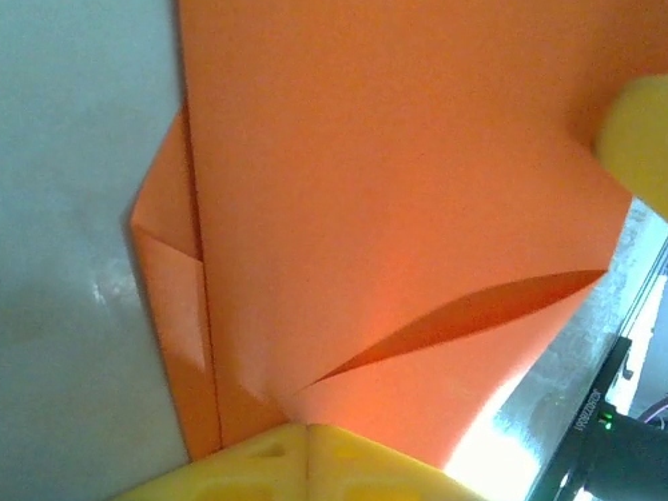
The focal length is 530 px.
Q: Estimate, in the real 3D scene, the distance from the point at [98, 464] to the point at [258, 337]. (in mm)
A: 26 mm
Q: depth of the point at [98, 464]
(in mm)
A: 62 mm
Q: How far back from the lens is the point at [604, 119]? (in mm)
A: 101 mm
